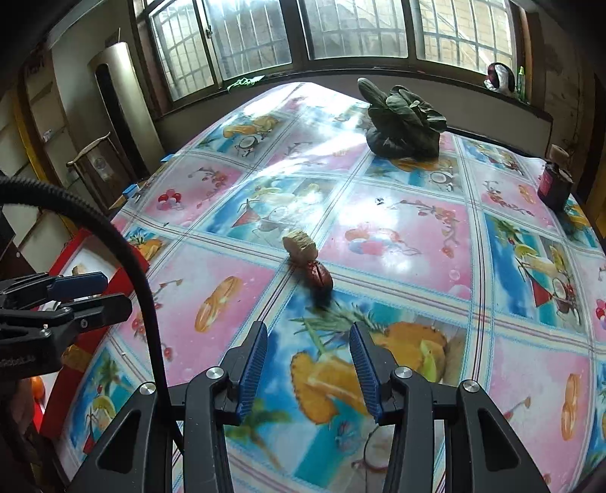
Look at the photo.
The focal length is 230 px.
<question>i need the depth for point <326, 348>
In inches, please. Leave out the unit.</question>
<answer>5.6</answer>
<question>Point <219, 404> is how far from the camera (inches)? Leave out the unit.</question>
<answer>2.5</answer>
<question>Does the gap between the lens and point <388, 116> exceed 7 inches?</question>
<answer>yes</answer>
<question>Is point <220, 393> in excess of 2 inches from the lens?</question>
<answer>yes</answer>
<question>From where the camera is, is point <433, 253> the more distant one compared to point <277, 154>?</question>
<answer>no</answer>
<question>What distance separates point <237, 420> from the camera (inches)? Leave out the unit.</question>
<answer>2.5</answer>
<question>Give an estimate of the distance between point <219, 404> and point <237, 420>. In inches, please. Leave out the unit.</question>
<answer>0.3</answer>
